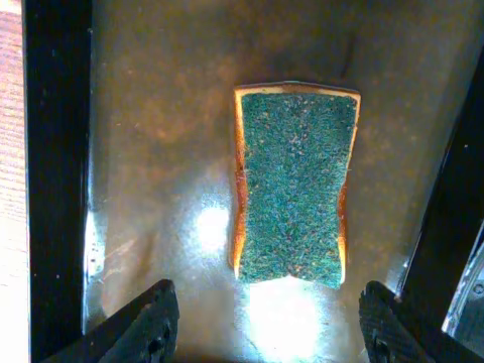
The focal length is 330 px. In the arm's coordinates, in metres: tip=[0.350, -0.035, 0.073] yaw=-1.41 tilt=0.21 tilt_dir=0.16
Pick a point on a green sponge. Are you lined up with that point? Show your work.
Green sponge: pixel (296, 187)
Spot straight below the gripper: (267, 226)
Gap right in the picture: about 0.013 m
Gap up in the picture: about 0.019 m
Picture right, in the arm's axes = (cos(yaw), sin(yaw)) = (cos(-1.41), sin(-1.41)) = (0.160, -0.987)
Picture up, in the arm's axes = (-sin(yaw), cos(yaw)) = (0.987, 0.160)
Move = gap right * picture right + gap up * picture up = 0.013 * (0.160, -0.987) + 0.019 * (0.987, 0.160) = (0.021, -0.010) m
New position = tip + move = (0.350, -0.035) + (0.021, -0.010) = (0.371, -0.045) m
Distance to move = sqrt(0.021^2 + (-0.010)^2) = 0.023 m
Lined up (within 0.02 m)? 0.023 >= 0.02, so no
